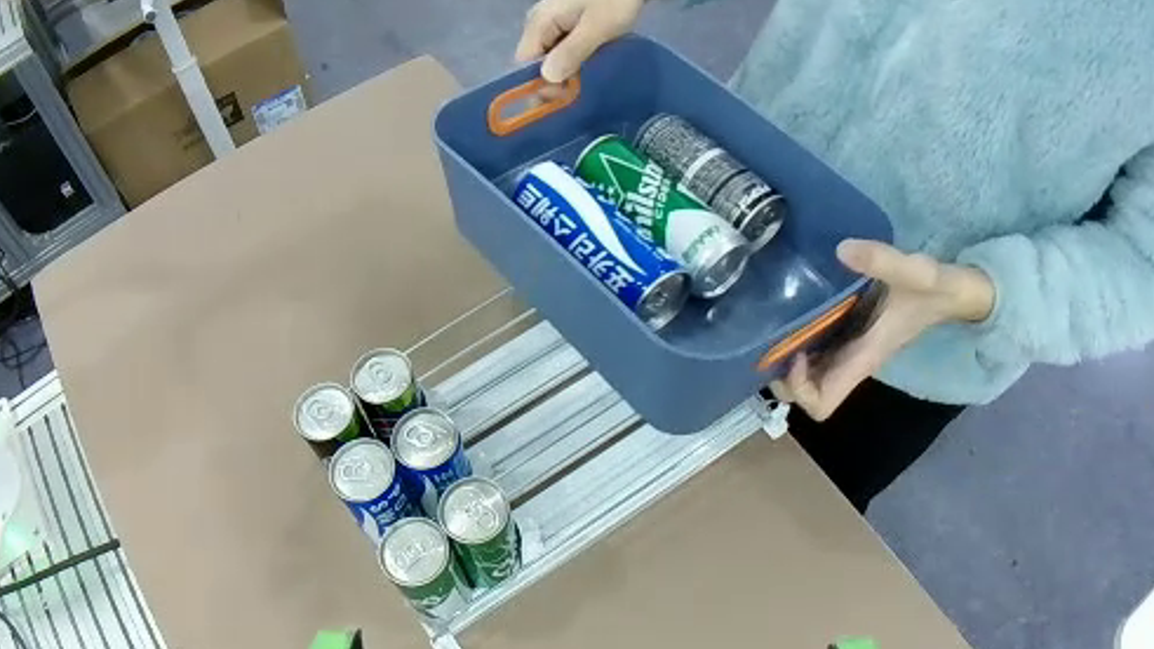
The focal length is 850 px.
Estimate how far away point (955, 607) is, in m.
1.622
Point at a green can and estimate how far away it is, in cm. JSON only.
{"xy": [713, 252], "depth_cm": 55.4}
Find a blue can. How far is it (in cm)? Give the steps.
Position in the image: (652, 283)
Edge pixels: (527, 172), (679, 309)
Size in the image = √((679 − 527)² + (309 − 172)²) = 205 px
Physical size ≈ 14.2 cm
Distance = focal length × physical size / size in the image = 850 × 14.2 / 205 = 58.9 cm
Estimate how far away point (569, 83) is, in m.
0.590
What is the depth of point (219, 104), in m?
1.936
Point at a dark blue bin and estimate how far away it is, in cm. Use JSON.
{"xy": [682, 375], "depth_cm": 49.9}
